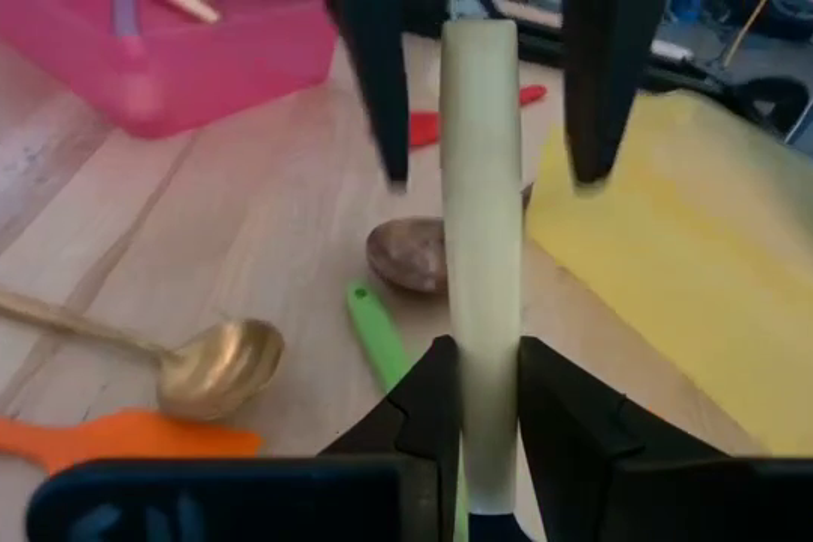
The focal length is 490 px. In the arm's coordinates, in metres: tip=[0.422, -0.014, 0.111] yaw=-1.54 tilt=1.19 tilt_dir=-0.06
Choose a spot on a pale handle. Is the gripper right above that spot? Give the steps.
Pale handle: at (481, 226)
Going straight down, the gripper lands at: (485, 356)
Offset right in the picture: about -0.007 m
Offset up in the picture: about 0.015 m
Picture right, in the arm's axes = (cos(yaw), sin(yaw)) = (cos(-1.54), sin(-1.54)) = (0.031, -1.000)
Picture up, in the arm's axes = (-sin(yaw), cos(yaw)) = (1.000, 0.031)
Move = offset right * picture right + offset up * picture up = -0.007 * (0.031, -1.000) + 0.015 * (1.000, 0.031) = (0.015, 0.007) m
Goal = tip + move = (0.422, -0.014) + (0.015, 0.007) = (0.437, -0.007) m
Length of the move = sqrt(0.015^2 + 0.007^2) = 0.017 m
Lined up (within 0.02 m)? 0.017 < 0.02, so yes
